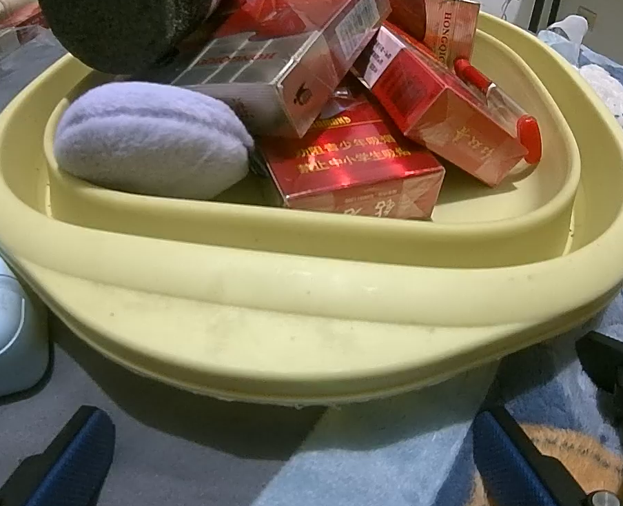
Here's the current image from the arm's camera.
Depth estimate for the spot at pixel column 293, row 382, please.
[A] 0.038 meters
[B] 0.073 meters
B
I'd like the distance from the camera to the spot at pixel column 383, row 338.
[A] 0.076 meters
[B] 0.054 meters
A
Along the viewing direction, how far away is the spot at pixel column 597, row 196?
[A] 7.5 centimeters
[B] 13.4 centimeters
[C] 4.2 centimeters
B
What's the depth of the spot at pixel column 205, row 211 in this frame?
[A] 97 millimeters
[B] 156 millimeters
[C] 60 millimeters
A
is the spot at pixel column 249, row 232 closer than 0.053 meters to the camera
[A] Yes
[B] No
B
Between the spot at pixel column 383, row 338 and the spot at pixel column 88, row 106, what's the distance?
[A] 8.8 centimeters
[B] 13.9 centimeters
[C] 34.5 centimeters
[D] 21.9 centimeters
A
